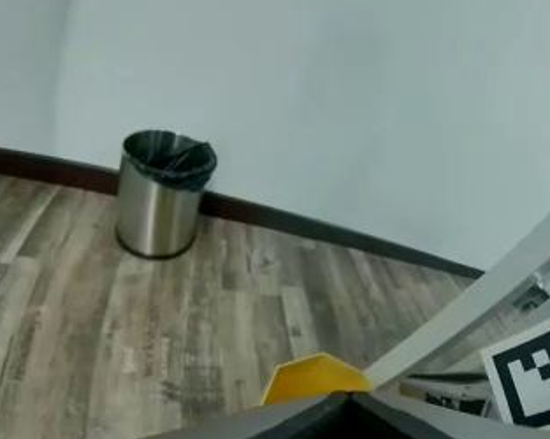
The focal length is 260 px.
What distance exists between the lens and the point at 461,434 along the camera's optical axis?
48mm

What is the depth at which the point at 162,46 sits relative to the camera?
693 millimetres

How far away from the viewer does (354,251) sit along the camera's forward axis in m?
1.221

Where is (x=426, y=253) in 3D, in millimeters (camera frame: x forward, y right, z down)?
(1319, 843, 179)

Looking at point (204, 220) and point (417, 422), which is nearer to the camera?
point (417, 422)

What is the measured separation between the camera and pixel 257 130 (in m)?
0.867

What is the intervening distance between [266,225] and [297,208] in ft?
0.474

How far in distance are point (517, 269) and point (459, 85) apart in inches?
33.20

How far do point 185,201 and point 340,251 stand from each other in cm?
72.1

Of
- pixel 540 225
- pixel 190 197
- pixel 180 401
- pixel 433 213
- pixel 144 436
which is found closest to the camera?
pixel 540 225

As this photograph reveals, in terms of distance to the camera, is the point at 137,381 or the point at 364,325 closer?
the point at 137,381

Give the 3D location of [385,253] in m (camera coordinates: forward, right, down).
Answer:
(1.281, 0.568, 0.171)

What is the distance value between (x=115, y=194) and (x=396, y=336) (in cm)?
114.2

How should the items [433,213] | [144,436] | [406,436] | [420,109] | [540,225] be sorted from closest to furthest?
[406,436]
[540,225]
[144,436]
[420,109]
[433,213]

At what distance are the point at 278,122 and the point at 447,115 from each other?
2.087 feet

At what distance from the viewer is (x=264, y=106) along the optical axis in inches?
32.40

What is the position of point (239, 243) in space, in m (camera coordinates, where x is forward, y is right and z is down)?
(0.974, -0.127, 0.084)

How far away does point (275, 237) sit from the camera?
3.500 feet

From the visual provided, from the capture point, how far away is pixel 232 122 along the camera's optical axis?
843mm

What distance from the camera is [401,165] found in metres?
0.985

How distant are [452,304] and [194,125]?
84.2 cm

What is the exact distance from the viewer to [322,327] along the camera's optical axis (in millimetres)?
798

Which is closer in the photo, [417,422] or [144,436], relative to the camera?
[417,422]
